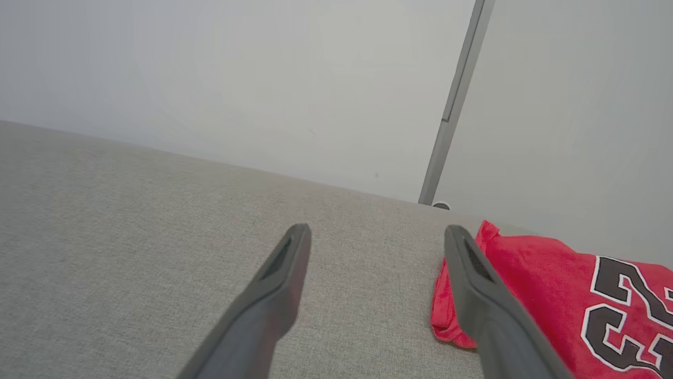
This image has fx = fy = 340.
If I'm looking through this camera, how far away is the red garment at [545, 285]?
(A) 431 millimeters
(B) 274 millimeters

(B) 274 millimeters

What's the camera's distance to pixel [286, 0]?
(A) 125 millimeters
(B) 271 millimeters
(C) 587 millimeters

(C) 587 millimeters

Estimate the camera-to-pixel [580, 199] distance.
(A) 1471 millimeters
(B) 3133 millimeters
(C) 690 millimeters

(C) 690 millimeters

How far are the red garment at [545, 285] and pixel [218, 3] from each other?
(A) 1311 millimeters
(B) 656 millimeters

(B) 656 millimeters

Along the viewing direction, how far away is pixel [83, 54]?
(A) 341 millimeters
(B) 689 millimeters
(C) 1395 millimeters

(B) 689 millimeters

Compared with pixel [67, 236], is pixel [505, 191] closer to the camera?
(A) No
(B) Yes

(A) No

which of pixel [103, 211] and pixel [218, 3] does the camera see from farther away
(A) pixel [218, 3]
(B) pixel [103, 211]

(A) pixel [218, 3]

